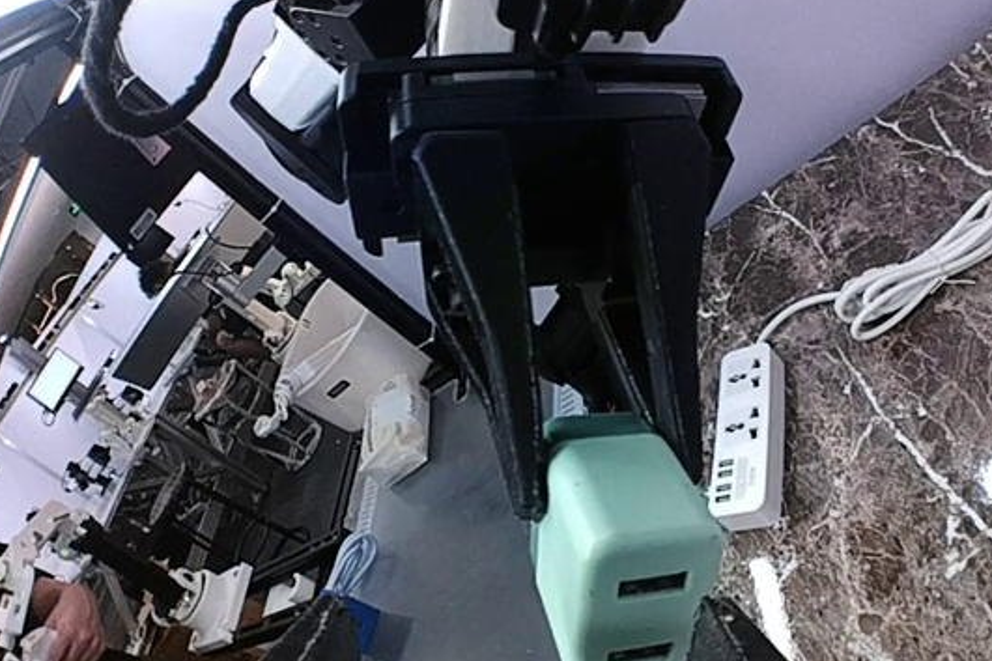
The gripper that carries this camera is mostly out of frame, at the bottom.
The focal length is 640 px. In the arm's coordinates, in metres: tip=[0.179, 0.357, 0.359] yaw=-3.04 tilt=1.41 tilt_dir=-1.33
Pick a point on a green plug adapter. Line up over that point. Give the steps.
Green plug adapter: at (626, 536)
Spot straight below the gripper: (593, 658)
Error right in the picture ≈ 0.018 m
Error up in the picture ≈ 0.012 m
Picture right, in the arm's axes = (cos(yaw), sin(yaw)) = (cos(-3.04), sin(-3.04)) = (-0.995, -0.101)
Picture up, in the arm's axes = (-sin(yaw), cos(yaw)) = (0.101, -0.995)
Move = error right * picture right + error up * picture up = 0.018 * (-0.995, -0.101) + 0.012 * (0.101, -0.995) = (-0.017, -0.014) m
Goal = tip + move = (0.179, 0.357) + (-0.017, -0.014) = (0.162, 0.343) m
Length of the move = sqrt((-0.017)^2 + (-0.014)^2) = 0.022 m
Already lined up (within 0.02 m)? 0.022 >= 0.02, so no
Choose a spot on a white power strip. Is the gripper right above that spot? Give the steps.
White power strip: at (751, 411)
Spot straight below the gripper: (593, 658)
Error right in the picture ≈ -0.037 m (measured in the arm's xy plane; from this camera angle, the point appears right of the landing spot)
Error up in the picture ≈ 0.294 m
Picture right, in the arm's axes = (cos(yaw), sin(yaw)) = (cos(-3.04), sin(-3.04)) = (-0.995, -0.101)
Picture up, in the arm's axes = (-sin(yaw), cos(yaw)) = (0.101, -0.995)
Move = error right * picture right + error up * picture up = -0.037 * (-0.995, -0.101) + 0.294 * (0.101, -0.995) = (0.067, -0.289) m
Goal = tip + move = (0.179, 0.357) + (0.067, -0.289) = (0.246, 0.068) m
Length of the move = sqrt(0.067^2 + (-0.289)^2) = 0.297 m
Lined up (within 0.02 m)? 0.297 >= 0.02, so no
